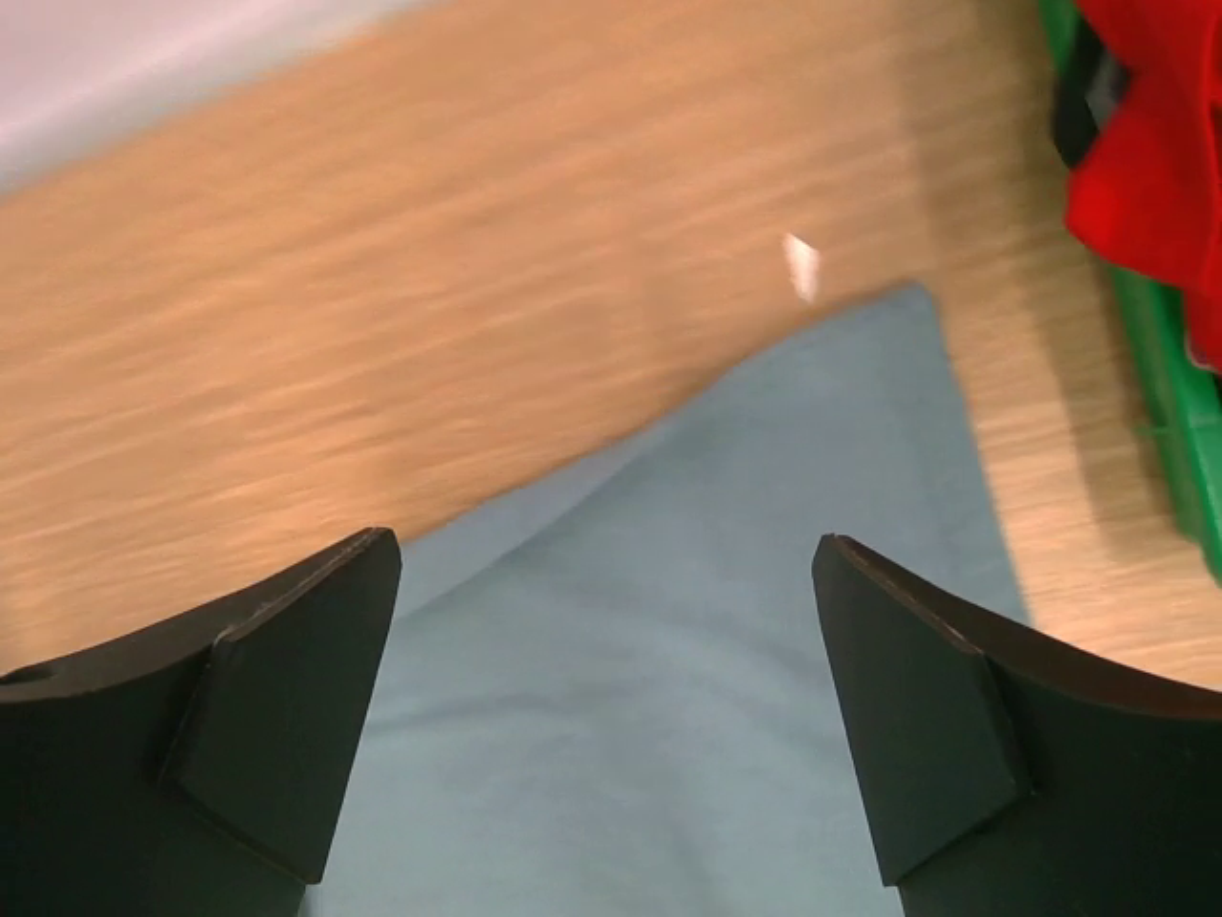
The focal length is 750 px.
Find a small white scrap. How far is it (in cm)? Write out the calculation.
Pixel: (799, 256)
Edges: (798, 240), (813, 301)
Size in pixels = √((813 - 798)² + (301 - 240)²) = 63 px
Physical size ≈ 2.9 cm
Depth = focal length × physical size / size in pixels = 750 × 2.9 / 63 = 34.5 cm
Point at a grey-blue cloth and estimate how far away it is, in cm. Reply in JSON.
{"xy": [604, 734], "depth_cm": 35.1}
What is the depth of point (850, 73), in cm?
33.0
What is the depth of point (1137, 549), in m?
0.298
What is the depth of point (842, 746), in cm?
32.5
